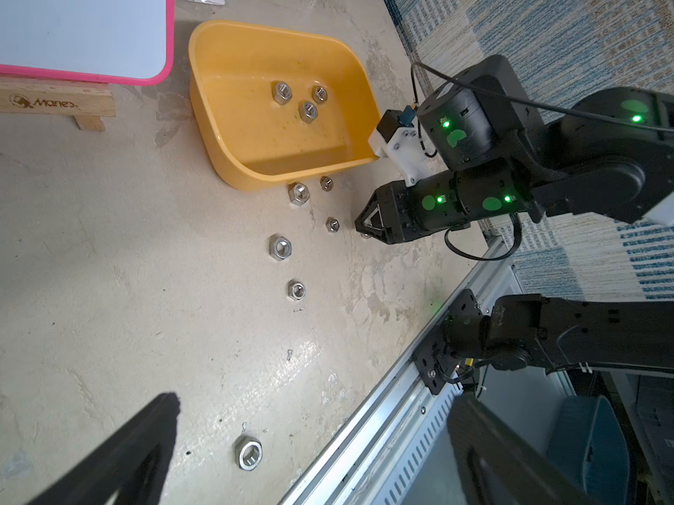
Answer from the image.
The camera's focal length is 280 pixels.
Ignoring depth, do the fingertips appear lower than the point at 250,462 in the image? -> no
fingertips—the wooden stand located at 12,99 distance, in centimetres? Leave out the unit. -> 27.3
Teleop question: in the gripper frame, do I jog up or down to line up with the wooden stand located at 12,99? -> up
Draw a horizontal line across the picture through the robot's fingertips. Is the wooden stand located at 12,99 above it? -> yes
